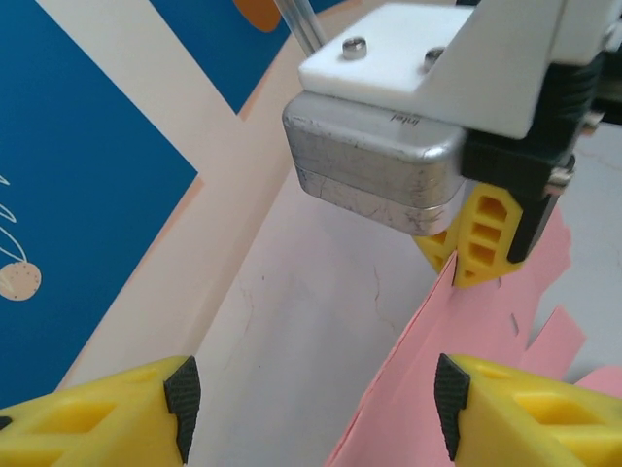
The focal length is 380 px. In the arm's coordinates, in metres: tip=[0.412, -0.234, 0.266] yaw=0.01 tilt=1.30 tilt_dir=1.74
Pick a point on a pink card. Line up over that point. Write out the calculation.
Pink card: at (413, 389)
Going straight down, the gripper lands: below the image
Gap right in the image ~ -0.001 m
Gap up in the image ~ 0.028 m
Image right, in the arm's axes = (cos(yaw), sin(yaw)) = (cos(0.01), sin(0.01)) = (1.000, 0.010)
Image up, in the arm's axes = (-sin(yaw), cos(yaw)) = (-0.010, 1.000)
Move = gap right * image right + gap up * image up = -0.001 * (1.000, 0.010) + 0.028 * (-0.010, 1.000) = (-0.001, 0.028) m
Target = tip + move = (0.412, -0.234) + (-0.001, 0.028) = (0.411, -0.206) m
Length of the move = sqrt((-0.001)**2 + 0.028**2) = 0.028 m
Lined up before the move (within 0.02 m)? 0.028 >= 0.02, so no
